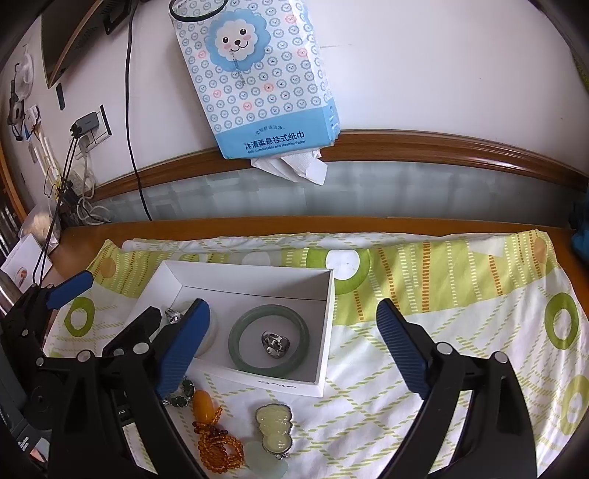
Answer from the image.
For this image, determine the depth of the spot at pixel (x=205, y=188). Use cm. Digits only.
41.1
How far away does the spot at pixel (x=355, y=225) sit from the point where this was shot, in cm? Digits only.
29.2
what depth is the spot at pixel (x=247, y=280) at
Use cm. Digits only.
21.3
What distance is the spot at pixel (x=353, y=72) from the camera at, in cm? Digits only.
23.7
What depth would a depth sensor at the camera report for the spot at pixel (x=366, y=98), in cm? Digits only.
25.7
